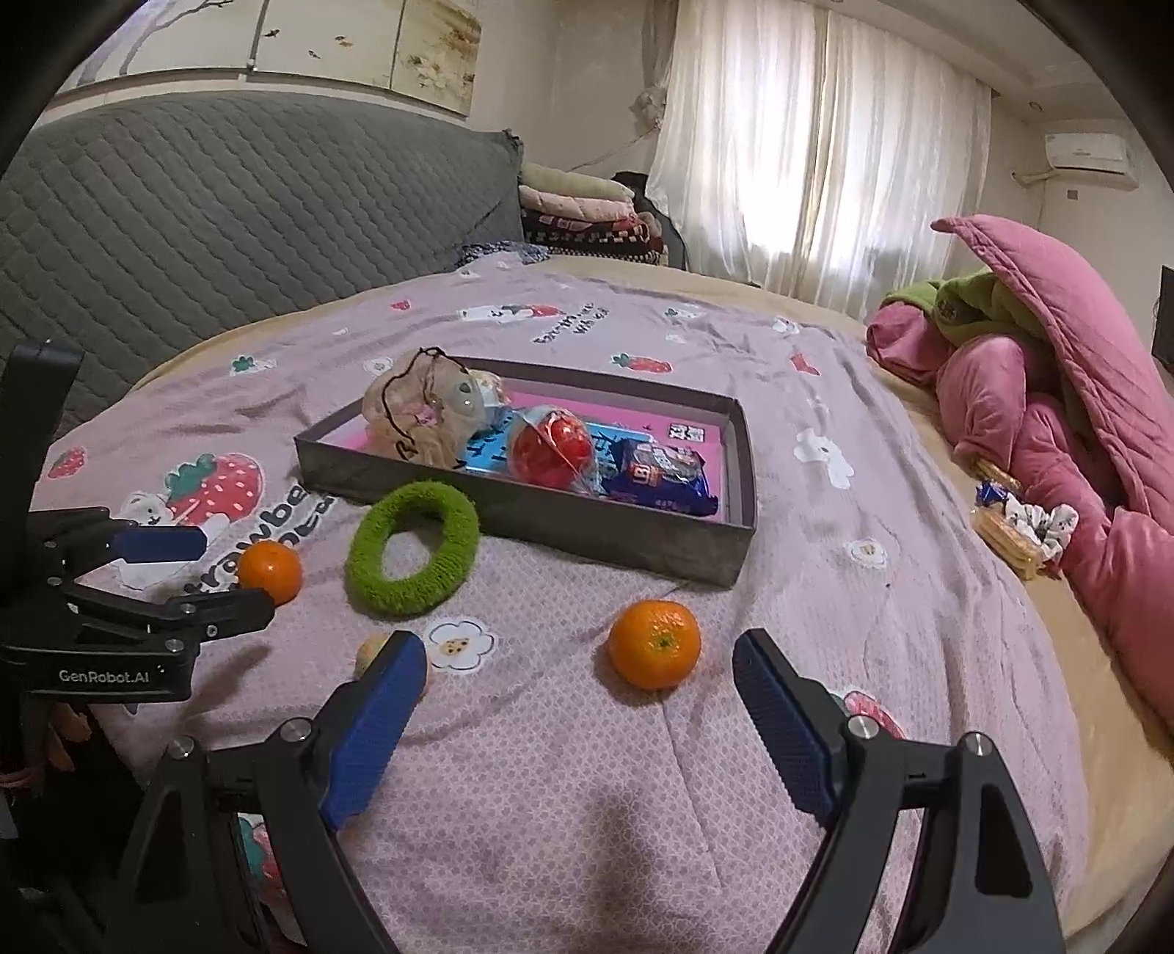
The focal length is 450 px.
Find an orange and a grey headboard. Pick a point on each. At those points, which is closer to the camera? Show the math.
Orange: pixel (654, 643), depth ≈ 17.6 cm
Grey headboard: pixel (336, 203), depth ≈ 75.3 cm
Depths: 17.6 < 75.3
Closer: orange
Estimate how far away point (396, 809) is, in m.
0.126
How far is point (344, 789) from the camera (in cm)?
6.0
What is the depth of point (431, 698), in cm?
16.9
